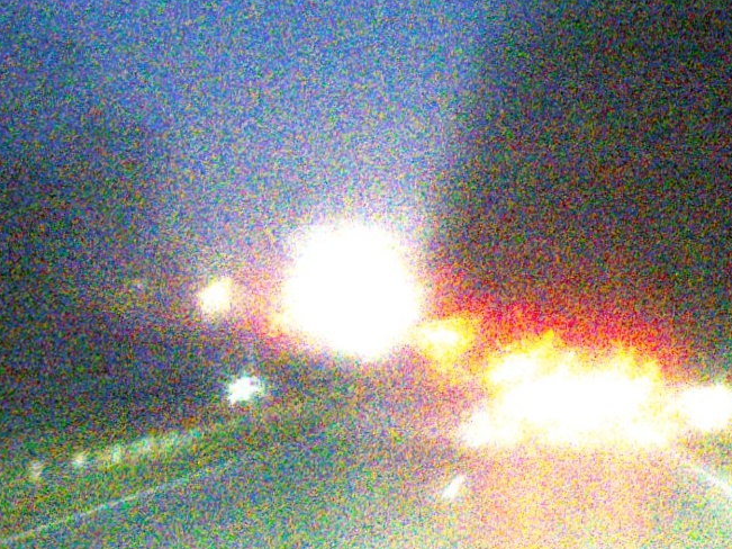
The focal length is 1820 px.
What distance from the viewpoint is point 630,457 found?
28991 mm

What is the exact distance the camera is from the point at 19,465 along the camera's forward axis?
21.5 meters

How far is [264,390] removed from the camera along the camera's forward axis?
3557 cm

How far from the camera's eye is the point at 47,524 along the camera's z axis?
1787 cm

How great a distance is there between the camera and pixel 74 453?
26831 millimetres

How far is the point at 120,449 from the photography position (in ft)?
82.8

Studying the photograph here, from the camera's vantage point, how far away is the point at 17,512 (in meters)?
18.2
